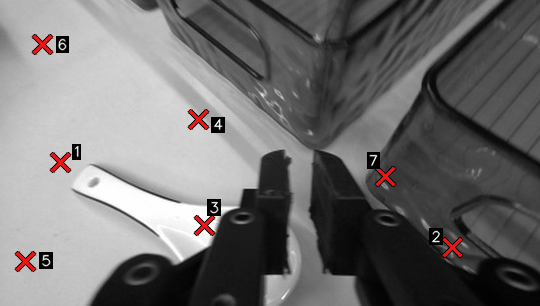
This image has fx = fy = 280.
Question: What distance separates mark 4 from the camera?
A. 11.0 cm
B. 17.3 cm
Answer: B. 17.3 cm

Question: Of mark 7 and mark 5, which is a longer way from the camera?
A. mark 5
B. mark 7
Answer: A. mark 5

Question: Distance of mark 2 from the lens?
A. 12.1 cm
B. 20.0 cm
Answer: A. 12.1 cm

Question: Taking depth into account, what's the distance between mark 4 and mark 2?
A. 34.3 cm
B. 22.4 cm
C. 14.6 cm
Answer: C. 14.6 cm

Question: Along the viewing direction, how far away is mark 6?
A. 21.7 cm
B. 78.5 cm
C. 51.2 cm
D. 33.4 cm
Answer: A. 21.7 cm

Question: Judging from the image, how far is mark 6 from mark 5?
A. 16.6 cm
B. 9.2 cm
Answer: A. 16.6 cm

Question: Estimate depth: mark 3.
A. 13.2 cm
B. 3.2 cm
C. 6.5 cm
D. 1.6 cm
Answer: A. 13.2 cm

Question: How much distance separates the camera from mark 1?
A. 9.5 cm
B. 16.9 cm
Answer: B. 16.9 cm

